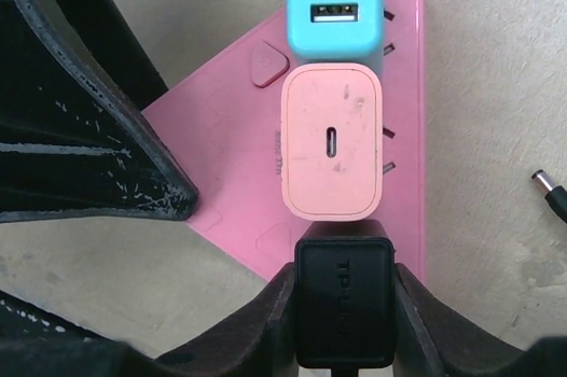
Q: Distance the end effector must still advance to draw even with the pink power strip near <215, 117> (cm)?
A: 5.3
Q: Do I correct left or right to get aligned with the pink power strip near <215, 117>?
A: left
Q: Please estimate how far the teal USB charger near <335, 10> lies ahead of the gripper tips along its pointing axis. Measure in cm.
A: 3.6
